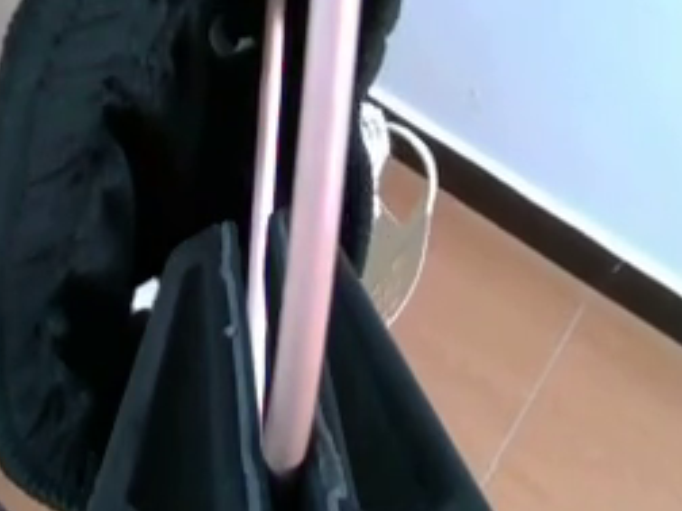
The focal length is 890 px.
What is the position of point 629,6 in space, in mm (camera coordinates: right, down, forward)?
(370, -327, 1246)

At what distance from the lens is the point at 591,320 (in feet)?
4.96

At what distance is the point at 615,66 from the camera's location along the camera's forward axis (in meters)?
1.31

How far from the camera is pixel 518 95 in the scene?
4.660ft

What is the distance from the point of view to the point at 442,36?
143.2cm

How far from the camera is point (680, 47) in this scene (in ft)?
4.07

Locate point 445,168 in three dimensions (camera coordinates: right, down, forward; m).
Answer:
(0.171, -0.149, 1.574)

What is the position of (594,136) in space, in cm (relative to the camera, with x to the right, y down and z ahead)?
(36.6, -17.6, 139.2)

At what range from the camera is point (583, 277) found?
1534 mm

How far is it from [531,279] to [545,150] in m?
0.22

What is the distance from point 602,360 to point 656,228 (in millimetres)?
220

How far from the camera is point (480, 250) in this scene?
154.6 centimetres

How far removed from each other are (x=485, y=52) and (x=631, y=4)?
229 millimetres

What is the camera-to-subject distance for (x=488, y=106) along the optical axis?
4.807 feet

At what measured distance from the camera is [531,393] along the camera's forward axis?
1.39m

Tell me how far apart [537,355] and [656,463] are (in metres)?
0.23

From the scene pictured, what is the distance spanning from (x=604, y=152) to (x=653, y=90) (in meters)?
0.13
